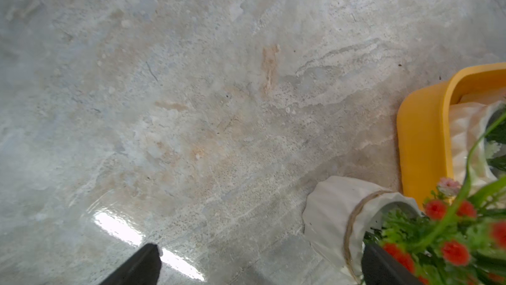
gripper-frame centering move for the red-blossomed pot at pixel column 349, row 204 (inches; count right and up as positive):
[3.0, -1.9]
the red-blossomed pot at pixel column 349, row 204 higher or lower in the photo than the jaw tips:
higher
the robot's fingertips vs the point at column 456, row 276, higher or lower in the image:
higher
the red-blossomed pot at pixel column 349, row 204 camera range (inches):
7.3
